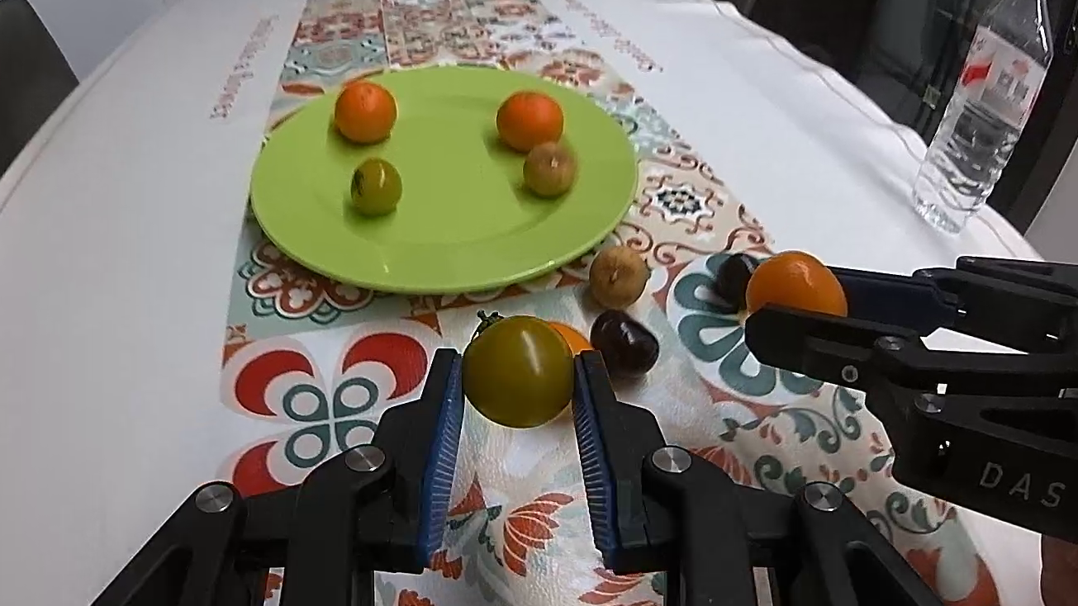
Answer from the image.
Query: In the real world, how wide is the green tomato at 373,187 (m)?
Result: 0.026 metres.
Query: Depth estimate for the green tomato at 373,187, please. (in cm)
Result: 24.3 centimetres.
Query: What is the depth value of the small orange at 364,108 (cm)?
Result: 28.9 centimetres.
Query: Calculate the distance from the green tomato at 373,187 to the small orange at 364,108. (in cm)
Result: 7.3 centimetres.
